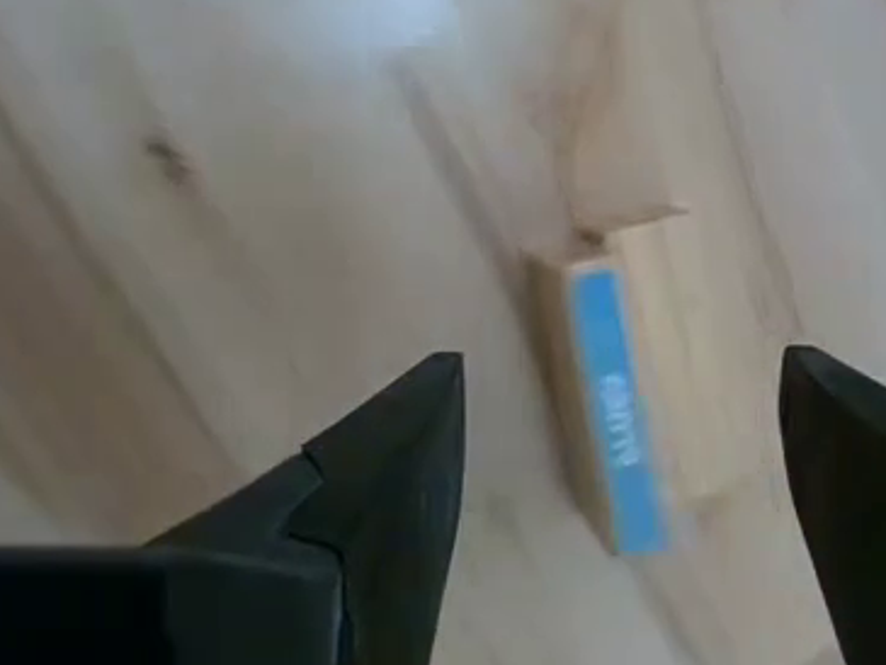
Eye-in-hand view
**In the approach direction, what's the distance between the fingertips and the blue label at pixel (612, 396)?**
66 mm.

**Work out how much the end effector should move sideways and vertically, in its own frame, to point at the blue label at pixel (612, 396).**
7 mm right and 41 mm down.

